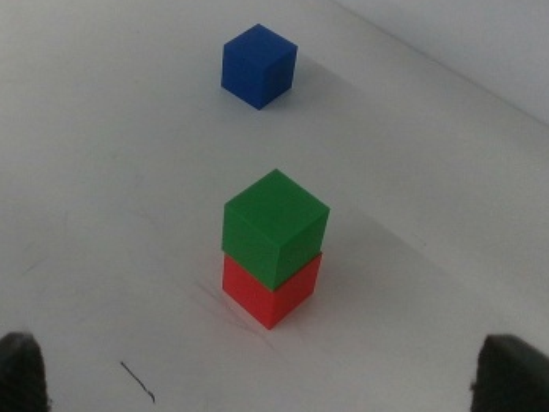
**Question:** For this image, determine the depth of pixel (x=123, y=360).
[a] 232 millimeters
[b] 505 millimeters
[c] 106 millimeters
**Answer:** b

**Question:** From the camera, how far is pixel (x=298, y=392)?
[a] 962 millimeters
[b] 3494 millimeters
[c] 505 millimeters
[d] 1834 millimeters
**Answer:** c

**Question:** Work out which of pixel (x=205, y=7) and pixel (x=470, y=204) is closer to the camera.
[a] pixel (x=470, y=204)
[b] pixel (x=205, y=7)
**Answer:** a

